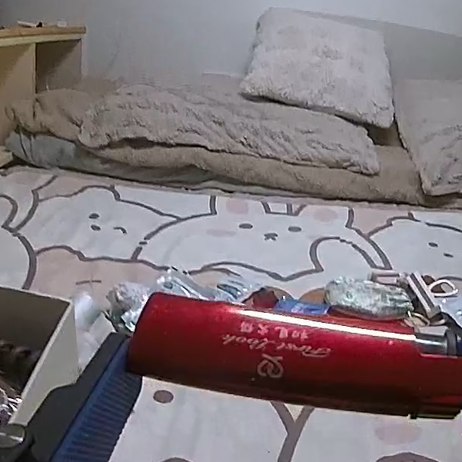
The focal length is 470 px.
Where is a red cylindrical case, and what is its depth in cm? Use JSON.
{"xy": [329, 361], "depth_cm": 10.1}
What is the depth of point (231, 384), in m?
0.102
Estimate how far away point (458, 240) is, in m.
0.864
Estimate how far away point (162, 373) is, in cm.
10.3
